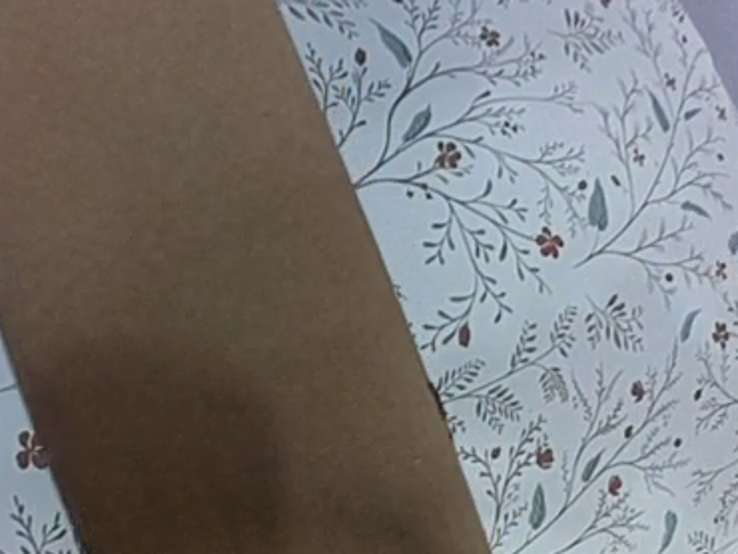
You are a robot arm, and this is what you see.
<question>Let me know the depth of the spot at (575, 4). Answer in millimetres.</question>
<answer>427</answer>
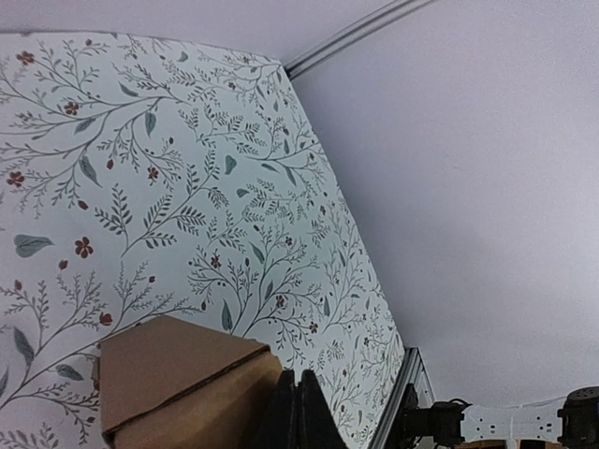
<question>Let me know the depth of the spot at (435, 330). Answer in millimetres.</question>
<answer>692</answer>
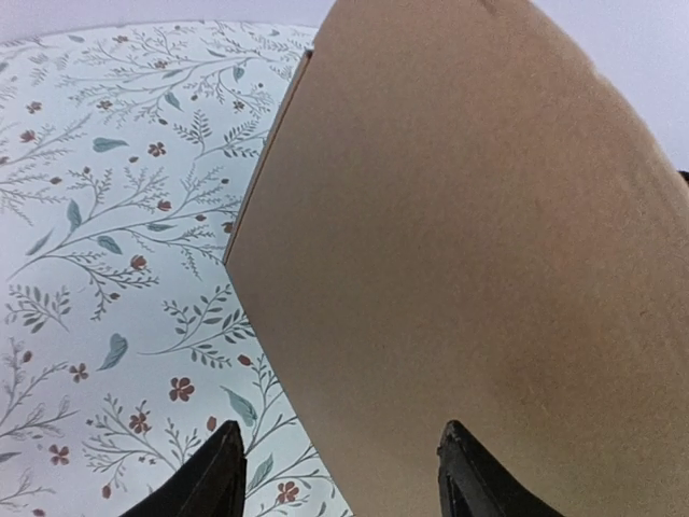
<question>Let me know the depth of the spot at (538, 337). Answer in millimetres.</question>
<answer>107</answer>
